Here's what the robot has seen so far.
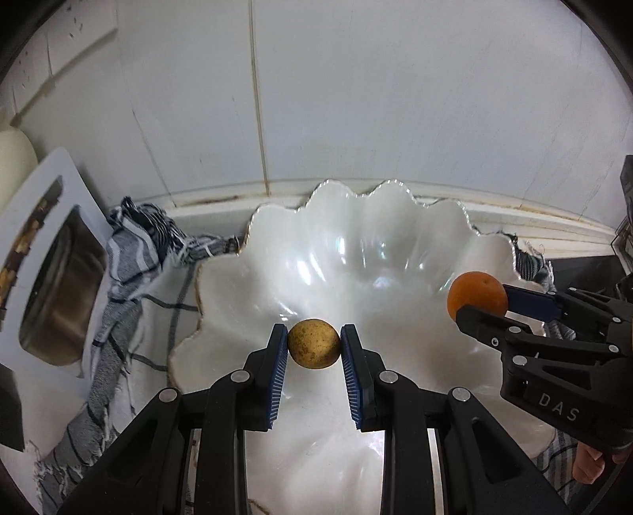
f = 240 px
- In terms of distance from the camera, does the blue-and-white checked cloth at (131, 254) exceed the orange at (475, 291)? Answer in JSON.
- {"estimate": true}
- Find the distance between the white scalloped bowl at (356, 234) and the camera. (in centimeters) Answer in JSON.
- {"estimate_cm": 21.2}
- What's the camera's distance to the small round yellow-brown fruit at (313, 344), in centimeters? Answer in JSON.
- {"estimate_cm": 11.1}
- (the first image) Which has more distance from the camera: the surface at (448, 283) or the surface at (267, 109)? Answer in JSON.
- {"estimate": "surface at (448, 283)"}
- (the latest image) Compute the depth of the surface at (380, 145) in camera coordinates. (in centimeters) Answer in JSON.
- {"estimate_cm": 19.2}
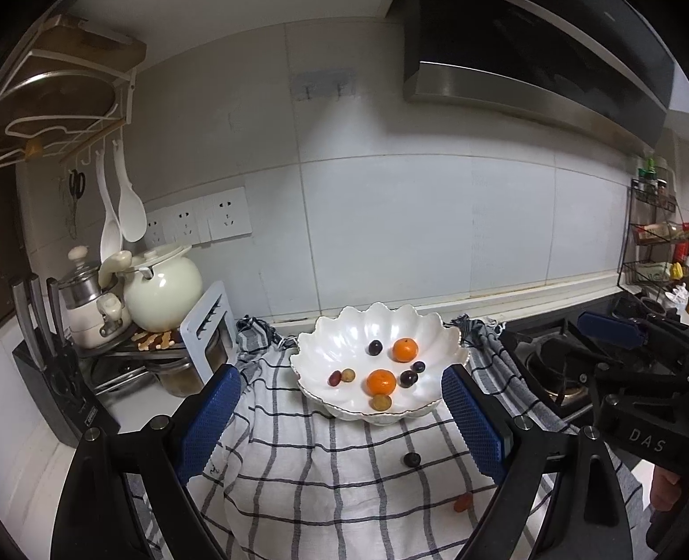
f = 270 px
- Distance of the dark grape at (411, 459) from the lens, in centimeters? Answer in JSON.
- {"estimate_cm": 28.0}
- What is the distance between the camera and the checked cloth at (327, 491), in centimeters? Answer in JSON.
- {"estimate_cm": 25.6}
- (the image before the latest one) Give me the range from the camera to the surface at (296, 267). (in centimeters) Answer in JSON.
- {"estimate_cm": 19.2}
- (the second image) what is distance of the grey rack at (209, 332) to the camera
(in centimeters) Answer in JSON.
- {"estimate_cm": 40.7}
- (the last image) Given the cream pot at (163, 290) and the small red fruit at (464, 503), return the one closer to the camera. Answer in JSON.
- {"estimate": "small red fruit"}
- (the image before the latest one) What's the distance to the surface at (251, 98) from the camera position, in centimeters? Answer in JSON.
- {"estimate_cm": 14.8}
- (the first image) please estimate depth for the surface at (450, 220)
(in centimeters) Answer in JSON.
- {"estimate_cm": 20.3}
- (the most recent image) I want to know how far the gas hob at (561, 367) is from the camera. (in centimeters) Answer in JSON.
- {"estimate_cm": 31.6}
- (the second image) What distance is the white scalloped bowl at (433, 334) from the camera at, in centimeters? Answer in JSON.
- {"estimate_cm": 48.3}
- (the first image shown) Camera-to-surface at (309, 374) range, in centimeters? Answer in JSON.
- {"estimate_cm": 16.8}
